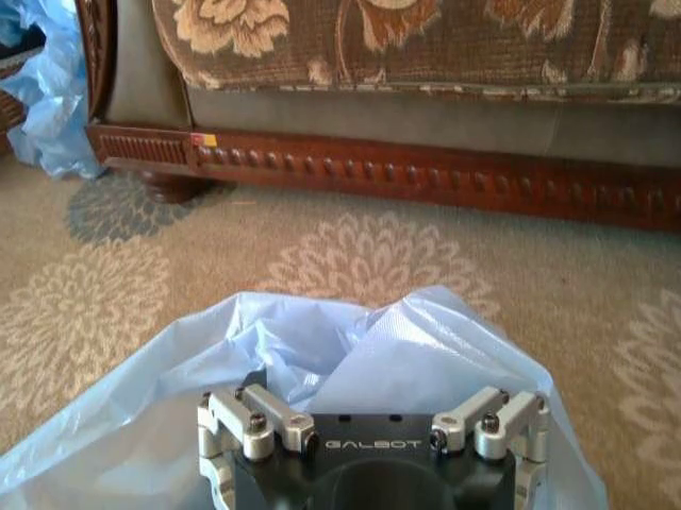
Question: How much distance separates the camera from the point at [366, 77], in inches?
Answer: 19.5 in

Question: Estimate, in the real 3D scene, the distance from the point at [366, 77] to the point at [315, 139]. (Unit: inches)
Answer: 7.3 in

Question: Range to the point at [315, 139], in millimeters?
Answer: 657 mm

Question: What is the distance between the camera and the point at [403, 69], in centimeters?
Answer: 47.8 cm

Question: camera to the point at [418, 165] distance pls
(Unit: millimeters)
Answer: 623 mm

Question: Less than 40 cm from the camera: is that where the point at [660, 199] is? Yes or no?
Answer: No

